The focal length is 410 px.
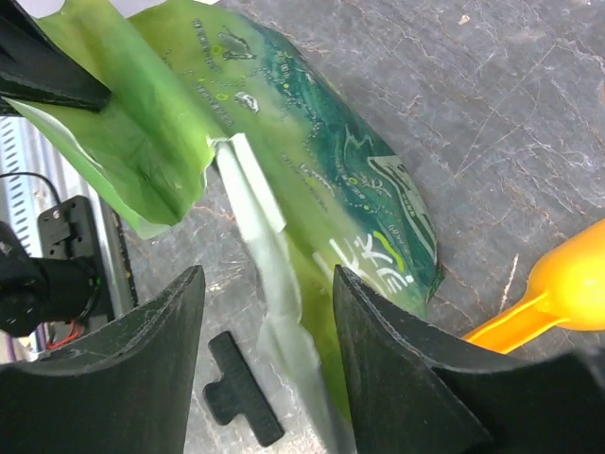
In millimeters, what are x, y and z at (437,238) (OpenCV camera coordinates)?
(107, 10, 333)

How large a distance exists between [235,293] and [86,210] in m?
0.20

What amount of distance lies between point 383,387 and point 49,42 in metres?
0.17

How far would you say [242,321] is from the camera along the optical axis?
0.37 m

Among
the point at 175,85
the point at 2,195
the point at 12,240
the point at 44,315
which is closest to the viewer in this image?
the point at 175,85

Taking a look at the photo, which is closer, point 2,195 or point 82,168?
point 82,168

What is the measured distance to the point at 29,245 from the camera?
1.464 ft

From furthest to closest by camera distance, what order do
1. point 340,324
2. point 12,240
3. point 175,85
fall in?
point 12,240 > point 175,85 > point 340,324

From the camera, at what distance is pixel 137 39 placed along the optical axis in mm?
164

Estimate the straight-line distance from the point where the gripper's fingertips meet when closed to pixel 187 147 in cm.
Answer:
5.7

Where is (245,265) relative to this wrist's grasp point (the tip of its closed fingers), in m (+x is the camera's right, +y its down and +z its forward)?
(-0.040, 0.018, 0.226)

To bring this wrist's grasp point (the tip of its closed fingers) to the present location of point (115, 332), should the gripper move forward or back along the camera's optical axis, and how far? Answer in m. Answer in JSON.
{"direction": "back", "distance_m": 0.063}

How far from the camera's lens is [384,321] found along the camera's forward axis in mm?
95

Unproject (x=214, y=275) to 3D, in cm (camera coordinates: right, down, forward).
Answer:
(-8.4, 4.6, 38.2)

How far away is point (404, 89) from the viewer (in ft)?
1.18

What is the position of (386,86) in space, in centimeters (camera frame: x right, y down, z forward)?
(7.3, -12.3, 36.3)

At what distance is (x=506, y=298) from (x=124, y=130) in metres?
0.29

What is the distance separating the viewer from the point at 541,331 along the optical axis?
286 mm

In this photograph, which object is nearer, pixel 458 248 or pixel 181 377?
pixel 181 377

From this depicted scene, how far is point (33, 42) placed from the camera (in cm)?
15.0

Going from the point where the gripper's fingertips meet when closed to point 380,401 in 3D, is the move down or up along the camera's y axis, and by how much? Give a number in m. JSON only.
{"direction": "down", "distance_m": 0.019}

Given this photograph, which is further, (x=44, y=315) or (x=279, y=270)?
(x=44, y=315)

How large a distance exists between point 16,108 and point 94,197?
12.62 inches

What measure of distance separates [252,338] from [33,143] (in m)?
0.36

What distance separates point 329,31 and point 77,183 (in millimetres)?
315

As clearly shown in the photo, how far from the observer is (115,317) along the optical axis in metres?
0.40

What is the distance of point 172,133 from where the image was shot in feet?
0.51
